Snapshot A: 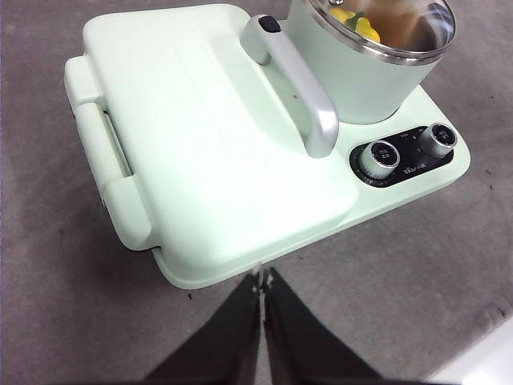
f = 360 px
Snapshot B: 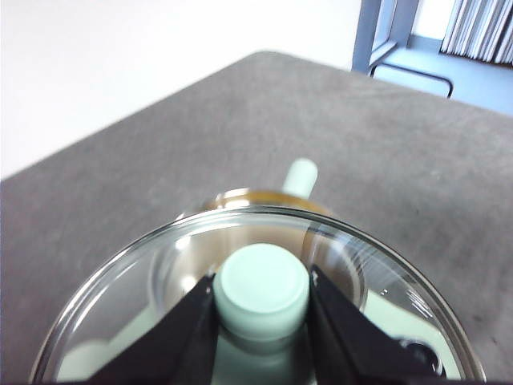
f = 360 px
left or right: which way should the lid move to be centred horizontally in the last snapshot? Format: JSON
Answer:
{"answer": "right"}
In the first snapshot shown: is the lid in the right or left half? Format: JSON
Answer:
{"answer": "right"}
